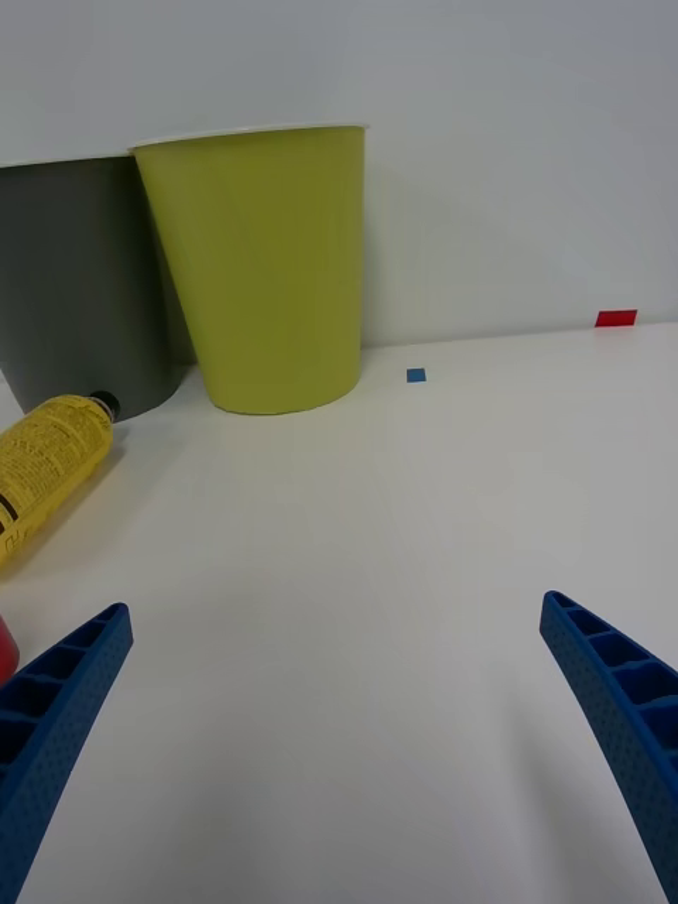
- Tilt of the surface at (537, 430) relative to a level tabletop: 0 degrees
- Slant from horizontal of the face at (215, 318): 85 degrees
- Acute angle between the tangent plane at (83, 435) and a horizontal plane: 69 degrees
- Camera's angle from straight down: 62 degrees
